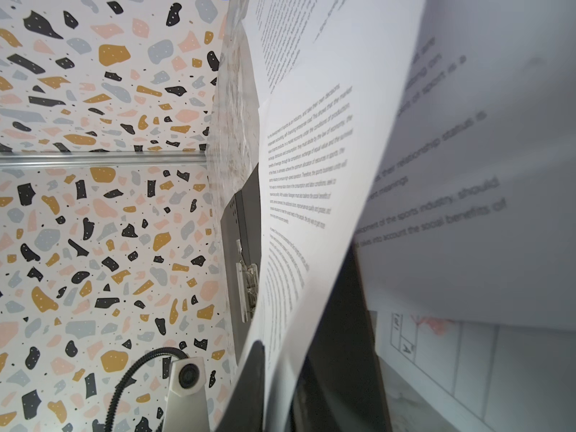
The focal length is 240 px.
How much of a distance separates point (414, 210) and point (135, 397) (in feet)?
2.829

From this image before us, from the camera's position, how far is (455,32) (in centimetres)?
7.9

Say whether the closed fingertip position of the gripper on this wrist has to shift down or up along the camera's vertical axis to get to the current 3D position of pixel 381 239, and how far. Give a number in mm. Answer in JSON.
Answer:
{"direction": "up", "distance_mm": 39}

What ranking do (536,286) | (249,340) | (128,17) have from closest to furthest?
(536,286), (249,340), (128,17)

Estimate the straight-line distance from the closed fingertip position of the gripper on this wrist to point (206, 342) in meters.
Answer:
0.756

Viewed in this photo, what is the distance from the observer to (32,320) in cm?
60.1

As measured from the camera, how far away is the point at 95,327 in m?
0.646

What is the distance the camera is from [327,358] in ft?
0.550

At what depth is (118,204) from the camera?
2.340 feet

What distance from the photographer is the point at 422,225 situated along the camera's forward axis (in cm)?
9.6

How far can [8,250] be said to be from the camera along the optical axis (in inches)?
23.79

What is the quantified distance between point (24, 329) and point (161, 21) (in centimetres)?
76.9

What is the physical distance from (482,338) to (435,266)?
0.024 metres

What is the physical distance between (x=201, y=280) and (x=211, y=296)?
57 millimetres

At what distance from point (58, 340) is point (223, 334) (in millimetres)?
428

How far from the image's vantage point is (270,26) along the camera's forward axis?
0.697 ft

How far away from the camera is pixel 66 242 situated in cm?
65.2

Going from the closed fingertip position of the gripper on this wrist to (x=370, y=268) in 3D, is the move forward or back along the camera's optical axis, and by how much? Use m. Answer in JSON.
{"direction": "forward", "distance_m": 0.029}

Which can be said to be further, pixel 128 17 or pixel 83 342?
pixel 83 342

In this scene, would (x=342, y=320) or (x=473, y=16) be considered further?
(x=342, y=320)

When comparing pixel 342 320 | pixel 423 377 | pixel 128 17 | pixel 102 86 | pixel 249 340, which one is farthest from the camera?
pixel 102 86

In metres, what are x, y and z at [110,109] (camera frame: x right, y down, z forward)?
(-0.414, -0.232, 0.543)

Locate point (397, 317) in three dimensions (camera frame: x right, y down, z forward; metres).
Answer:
(0.049, 0.043, 0.112)

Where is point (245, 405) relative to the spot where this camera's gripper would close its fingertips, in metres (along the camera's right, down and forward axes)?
(-0.006, -0.003, -0.031)

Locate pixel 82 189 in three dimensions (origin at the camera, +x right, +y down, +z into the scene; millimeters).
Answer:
(-604, -74, 684)
